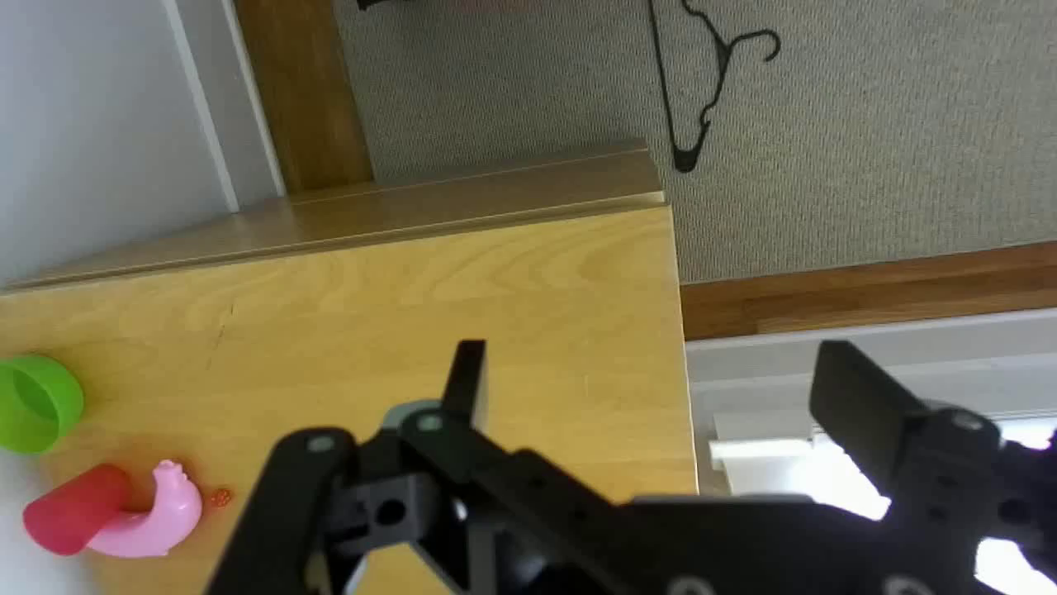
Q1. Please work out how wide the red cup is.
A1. 6.8 cm

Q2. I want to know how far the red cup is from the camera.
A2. 67.0 cm

